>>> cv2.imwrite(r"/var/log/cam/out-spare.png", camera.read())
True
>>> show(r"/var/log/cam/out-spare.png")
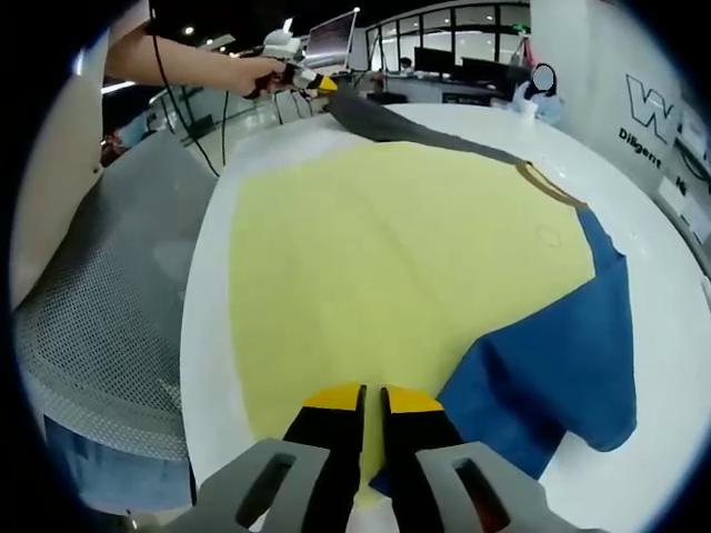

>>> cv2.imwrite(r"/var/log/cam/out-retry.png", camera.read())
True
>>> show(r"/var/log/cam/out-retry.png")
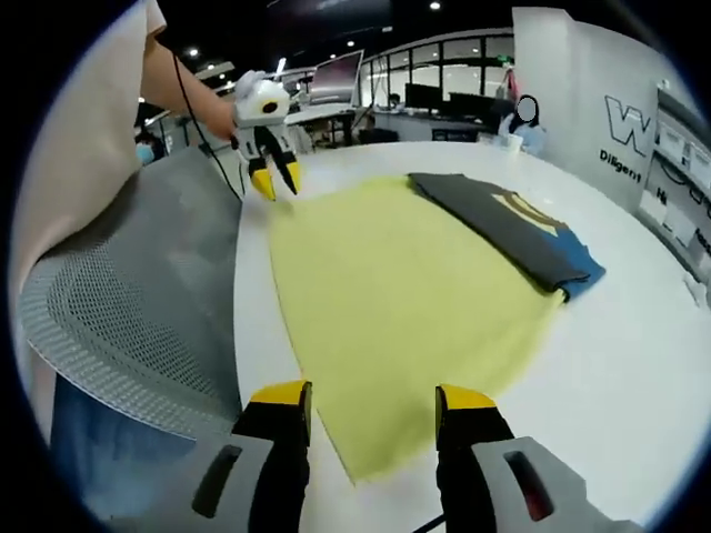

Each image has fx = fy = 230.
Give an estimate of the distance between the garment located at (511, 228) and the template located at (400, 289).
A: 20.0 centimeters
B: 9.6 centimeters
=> A
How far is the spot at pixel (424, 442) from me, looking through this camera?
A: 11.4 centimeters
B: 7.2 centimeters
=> A
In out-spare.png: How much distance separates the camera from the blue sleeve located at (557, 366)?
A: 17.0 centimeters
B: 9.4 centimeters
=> B
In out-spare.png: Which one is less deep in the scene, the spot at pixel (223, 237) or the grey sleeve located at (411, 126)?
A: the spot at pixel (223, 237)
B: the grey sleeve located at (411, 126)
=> A
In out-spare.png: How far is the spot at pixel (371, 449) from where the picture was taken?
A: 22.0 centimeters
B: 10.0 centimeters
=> B
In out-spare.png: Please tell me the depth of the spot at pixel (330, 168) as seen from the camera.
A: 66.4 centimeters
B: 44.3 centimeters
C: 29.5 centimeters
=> C
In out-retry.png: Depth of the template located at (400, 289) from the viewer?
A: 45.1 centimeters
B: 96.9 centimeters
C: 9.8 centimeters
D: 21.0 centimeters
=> D
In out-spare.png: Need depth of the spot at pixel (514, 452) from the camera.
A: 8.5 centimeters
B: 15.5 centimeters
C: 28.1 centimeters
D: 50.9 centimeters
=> A
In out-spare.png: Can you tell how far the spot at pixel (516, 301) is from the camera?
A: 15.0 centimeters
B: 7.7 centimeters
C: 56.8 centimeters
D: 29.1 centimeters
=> A
